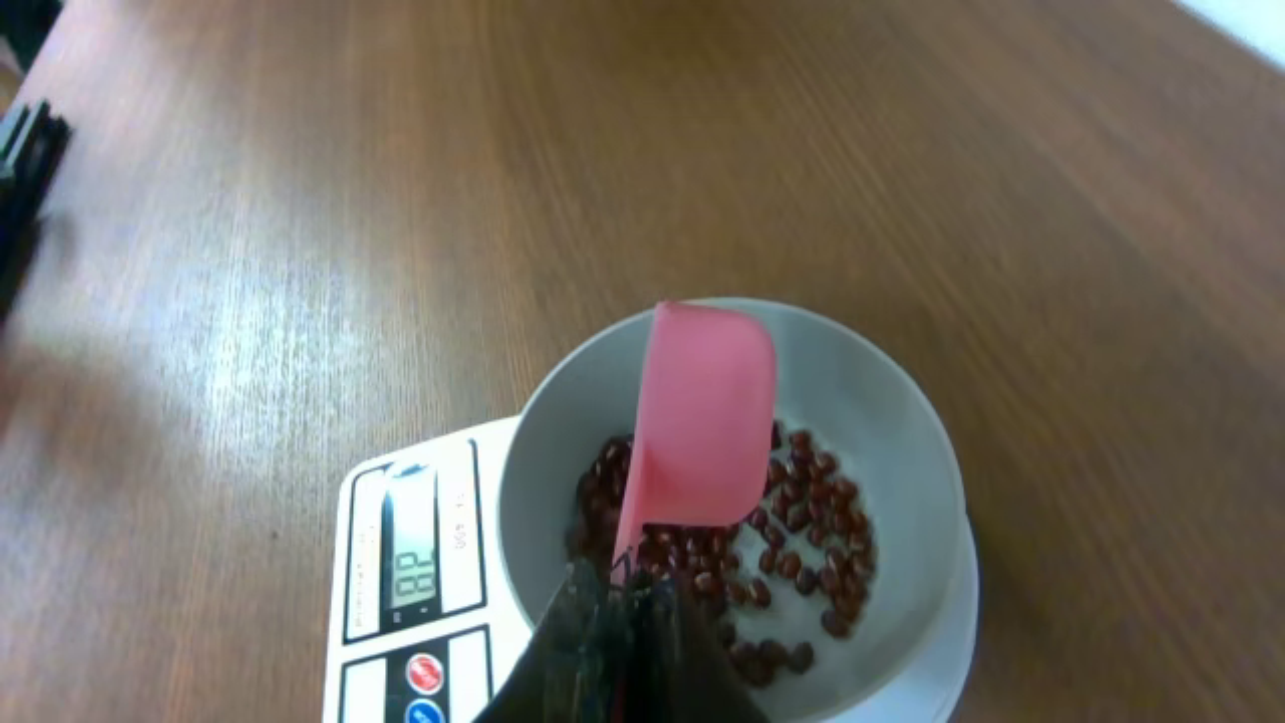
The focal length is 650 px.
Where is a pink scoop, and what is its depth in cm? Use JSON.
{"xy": [707, 398], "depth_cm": 11.2}
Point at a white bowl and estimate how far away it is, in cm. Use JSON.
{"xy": [850, 394], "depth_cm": 20.0}
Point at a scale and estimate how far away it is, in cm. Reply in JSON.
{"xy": [430, 633], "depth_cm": 22.3}
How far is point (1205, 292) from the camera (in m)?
0.280
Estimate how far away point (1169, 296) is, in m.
0.281
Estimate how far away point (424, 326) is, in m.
0.329
